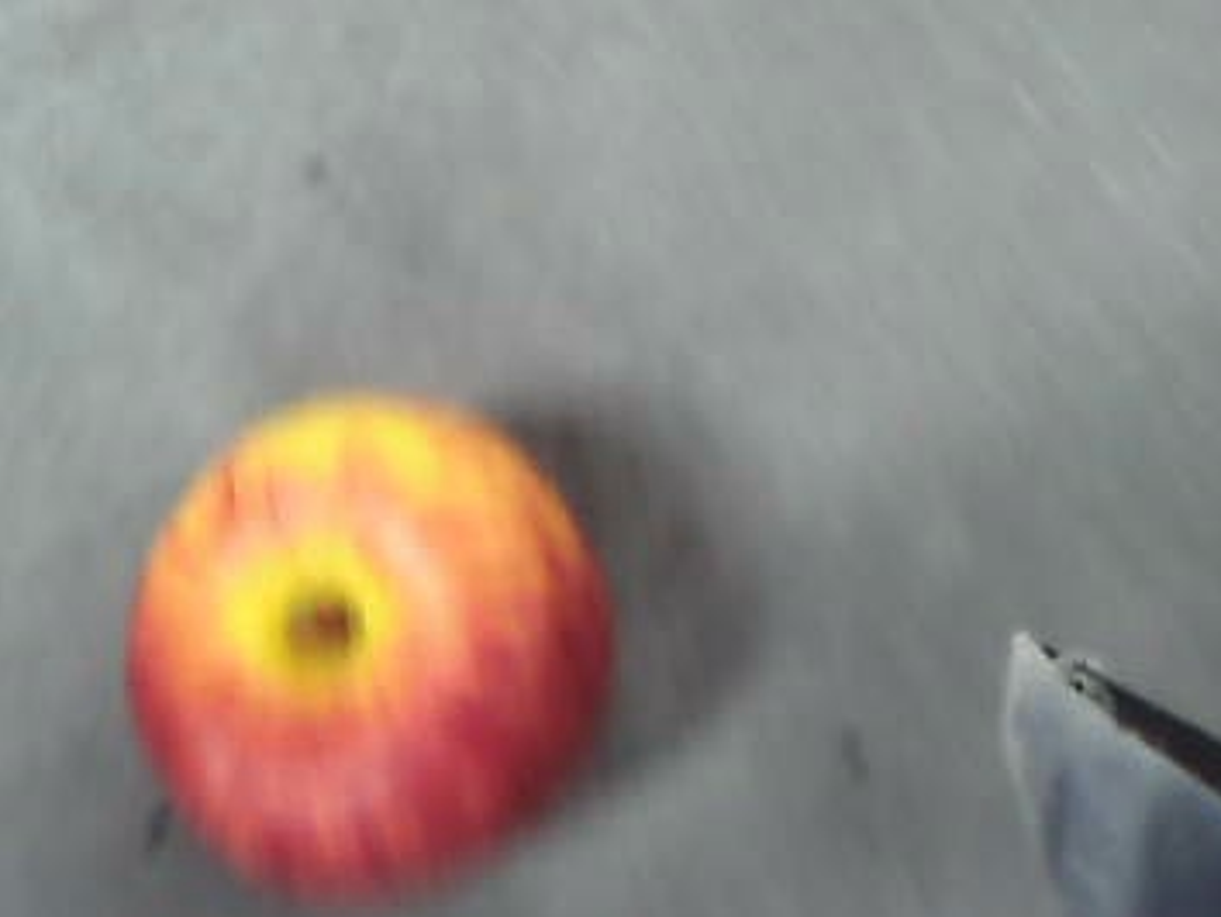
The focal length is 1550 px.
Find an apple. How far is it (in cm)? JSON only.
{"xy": [370, 615], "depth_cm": 21.1}
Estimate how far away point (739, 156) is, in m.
0.28
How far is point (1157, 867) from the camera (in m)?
0.11
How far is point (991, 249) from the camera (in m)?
0.27
